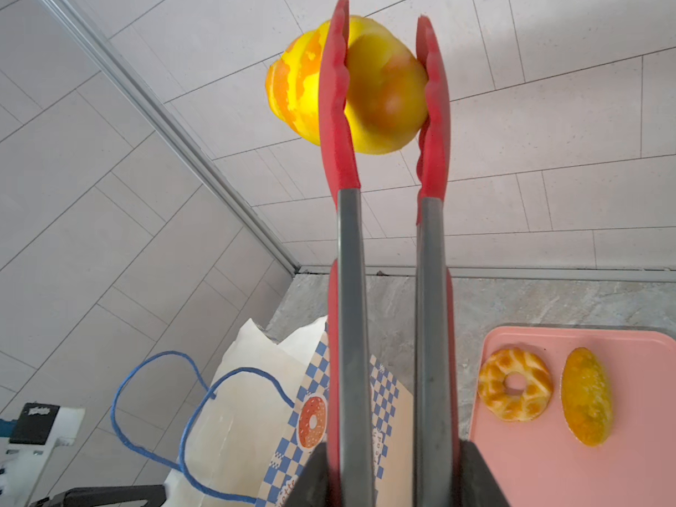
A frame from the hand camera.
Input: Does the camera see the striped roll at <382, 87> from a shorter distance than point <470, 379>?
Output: Yes.
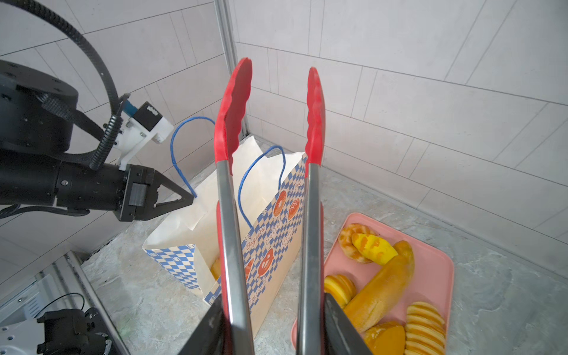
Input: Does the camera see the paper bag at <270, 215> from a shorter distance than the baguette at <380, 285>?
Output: Yes.
